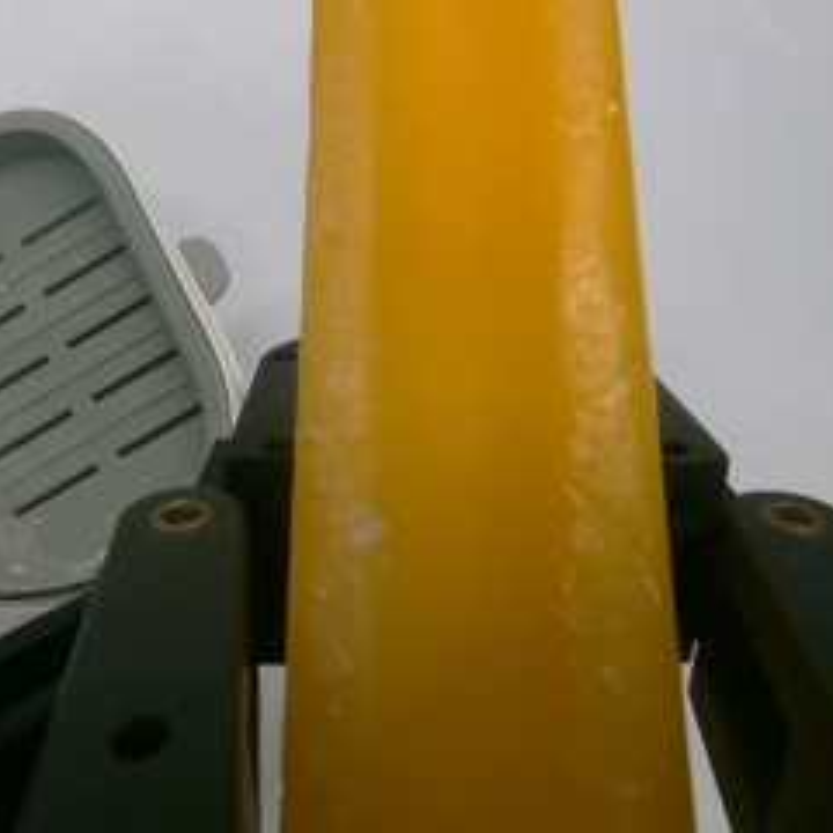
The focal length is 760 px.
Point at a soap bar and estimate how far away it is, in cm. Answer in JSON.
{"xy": [470, 400], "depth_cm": 7.5}
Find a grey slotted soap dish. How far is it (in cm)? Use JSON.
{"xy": [8, 348], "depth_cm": 19.7}
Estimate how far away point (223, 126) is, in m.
0.261
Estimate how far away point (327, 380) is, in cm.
7.8
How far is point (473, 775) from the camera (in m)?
0.066
